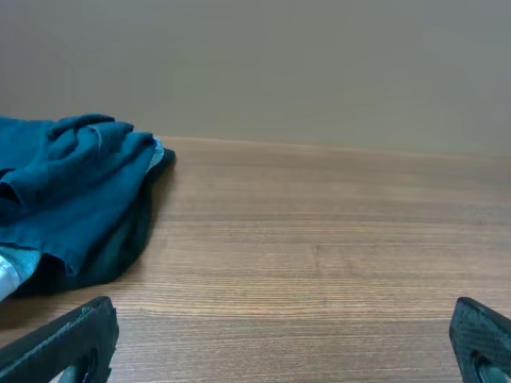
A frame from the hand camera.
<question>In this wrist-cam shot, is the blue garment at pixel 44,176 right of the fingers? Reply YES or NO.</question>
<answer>NO</answer>
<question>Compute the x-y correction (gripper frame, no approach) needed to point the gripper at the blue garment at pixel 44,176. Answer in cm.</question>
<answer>left 19.8 centimeters; down 3.9 centimeters</answer>
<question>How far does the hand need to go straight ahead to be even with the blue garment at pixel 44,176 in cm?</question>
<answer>18.6 centimeters</answer>
